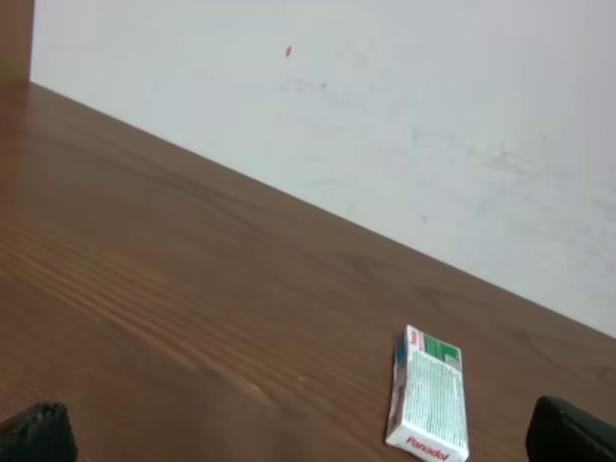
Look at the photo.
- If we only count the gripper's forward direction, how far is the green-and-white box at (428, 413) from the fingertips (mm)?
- Approx. 173 mm.
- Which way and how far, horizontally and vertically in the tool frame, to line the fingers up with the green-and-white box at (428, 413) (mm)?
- Move the gripper 95 mm to the right and 167 mm down.
